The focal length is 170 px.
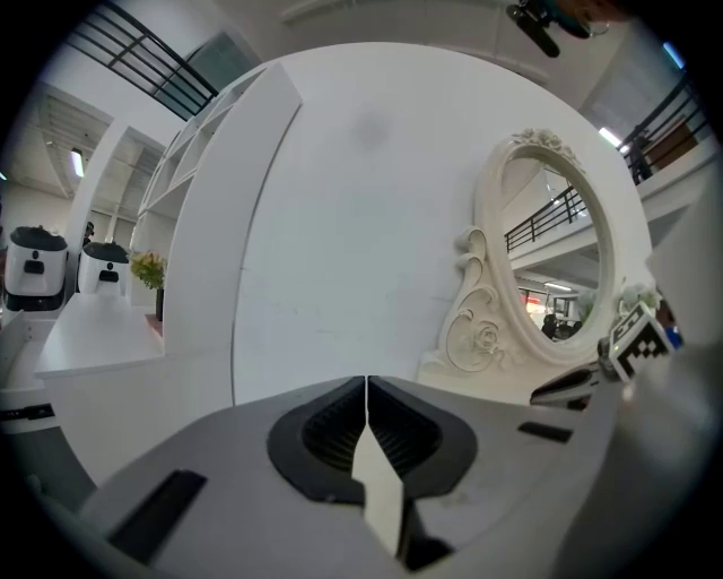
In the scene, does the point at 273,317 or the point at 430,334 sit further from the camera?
the point at 273,317

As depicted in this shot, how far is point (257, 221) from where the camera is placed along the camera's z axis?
523 mm

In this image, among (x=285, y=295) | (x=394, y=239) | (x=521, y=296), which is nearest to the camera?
(x=521, y=296)

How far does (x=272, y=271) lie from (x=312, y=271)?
14.2cm

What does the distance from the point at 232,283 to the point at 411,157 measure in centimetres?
69.6

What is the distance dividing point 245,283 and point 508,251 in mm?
784

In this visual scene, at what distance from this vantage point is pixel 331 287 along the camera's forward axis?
0.444 meters

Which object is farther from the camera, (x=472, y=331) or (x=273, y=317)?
(x=273, y=317)

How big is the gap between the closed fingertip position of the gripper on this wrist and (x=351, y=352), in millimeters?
329

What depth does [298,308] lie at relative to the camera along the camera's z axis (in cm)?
46.1

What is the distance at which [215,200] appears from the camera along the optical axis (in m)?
0.373

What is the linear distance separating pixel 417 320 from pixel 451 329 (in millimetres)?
88

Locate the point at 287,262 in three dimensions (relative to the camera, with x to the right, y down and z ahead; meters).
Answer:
(-0.226, -0.081, 0.480)

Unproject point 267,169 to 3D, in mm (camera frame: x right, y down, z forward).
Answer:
(-370, -468, 524)

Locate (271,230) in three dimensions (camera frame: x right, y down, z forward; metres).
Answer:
(-0.301, -0.197, 0.504)

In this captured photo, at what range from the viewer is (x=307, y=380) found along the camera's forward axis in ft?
1.444

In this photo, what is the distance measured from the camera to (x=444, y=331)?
33.0 centimetres

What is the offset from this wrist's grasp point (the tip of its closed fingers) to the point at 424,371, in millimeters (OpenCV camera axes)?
(122, 121, 220)

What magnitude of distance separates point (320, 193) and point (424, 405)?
0.561 m

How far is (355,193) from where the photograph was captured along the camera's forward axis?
0.449 metres

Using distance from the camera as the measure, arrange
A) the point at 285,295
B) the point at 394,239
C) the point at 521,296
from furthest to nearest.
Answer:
the point at 285,295
the point at 394,239
the point at 521,296

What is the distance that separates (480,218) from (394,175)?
0.262 meters

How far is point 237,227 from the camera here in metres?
0.475

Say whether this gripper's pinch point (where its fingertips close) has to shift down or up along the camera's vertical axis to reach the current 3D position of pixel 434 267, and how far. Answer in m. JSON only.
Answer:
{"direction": "up", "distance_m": 0.108}

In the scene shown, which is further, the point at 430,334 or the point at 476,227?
the point at 430,334

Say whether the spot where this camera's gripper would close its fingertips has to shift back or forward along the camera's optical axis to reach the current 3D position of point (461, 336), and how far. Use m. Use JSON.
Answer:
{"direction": "forward", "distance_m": 0.205}

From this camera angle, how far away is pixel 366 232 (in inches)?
17.09
